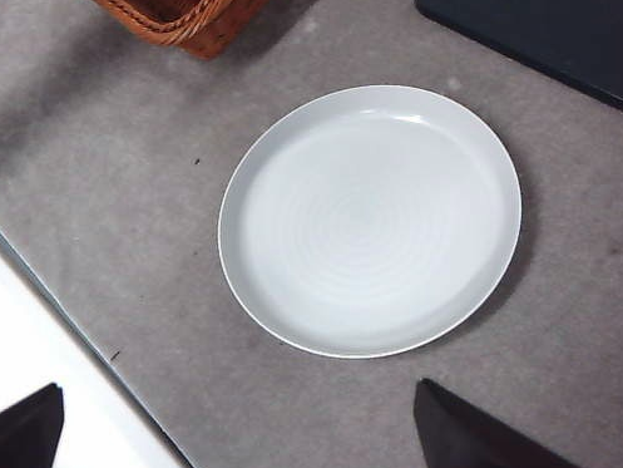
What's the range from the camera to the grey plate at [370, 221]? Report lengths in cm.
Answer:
36
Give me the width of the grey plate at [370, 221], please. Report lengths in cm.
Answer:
19
